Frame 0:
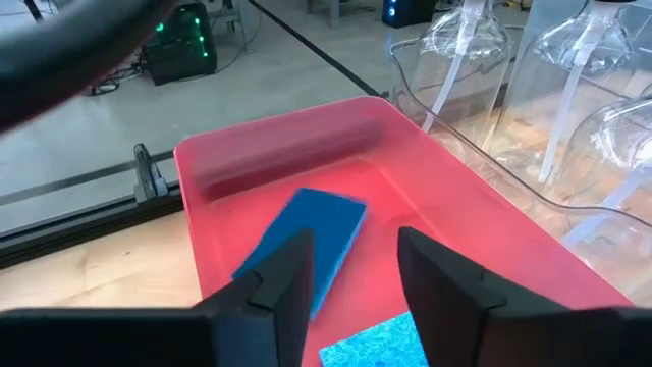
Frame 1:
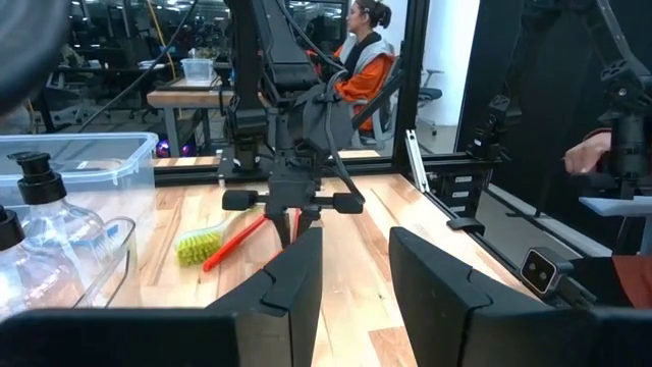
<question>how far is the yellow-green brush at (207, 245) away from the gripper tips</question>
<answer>15.9 inches</answer>
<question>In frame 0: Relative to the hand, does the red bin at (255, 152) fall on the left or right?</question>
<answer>left</answer>
